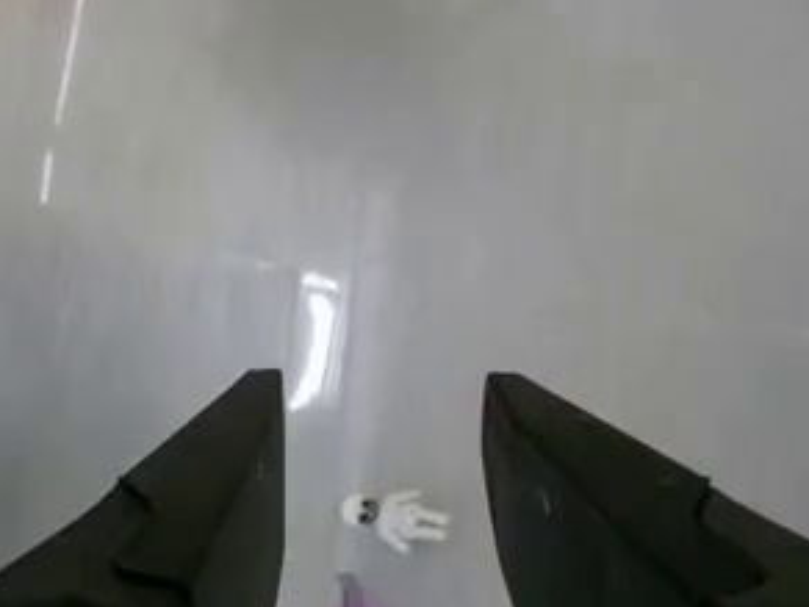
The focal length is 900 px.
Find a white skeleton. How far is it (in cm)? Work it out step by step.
Position in the image: (394, 514)
Edges: (344, 522), (447, 522)
Apparent size = 447 − 344 = 103 px
Real size ≈ 3.4 cm
Depth = focal length × real size ÷ apparent size = 900 × 3.4 ÷ 103 = 29.7 cm
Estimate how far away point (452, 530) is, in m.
0.301
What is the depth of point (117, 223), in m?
0.300
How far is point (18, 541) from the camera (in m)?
0.275
